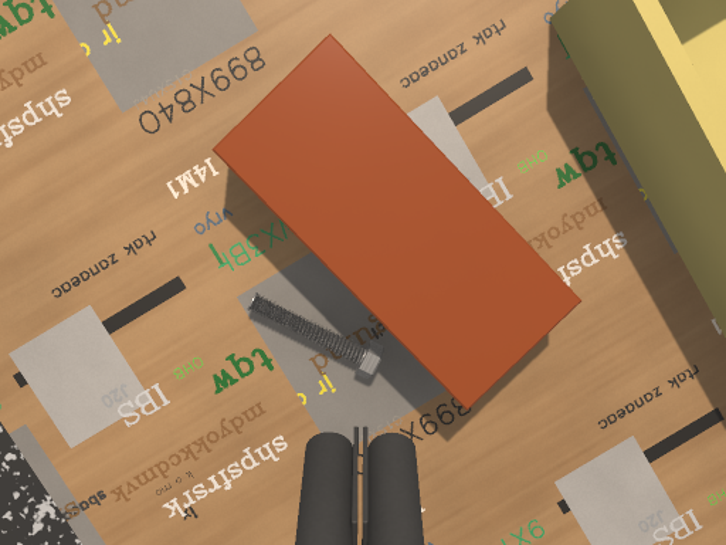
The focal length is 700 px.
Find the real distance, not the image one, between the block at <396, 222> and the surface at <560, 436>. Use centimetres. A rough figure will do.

12 cm.

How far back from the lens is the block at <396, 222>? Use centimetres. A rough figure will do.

23 cm.

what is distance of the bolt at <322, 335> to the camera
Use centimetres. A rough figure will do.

26 cm.

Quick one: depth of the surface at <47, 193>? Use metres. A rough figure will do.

0.27 m.

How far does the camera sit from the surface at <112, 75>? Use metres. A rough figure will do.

0.26 m.

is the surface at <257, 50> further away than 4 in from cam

Yes.

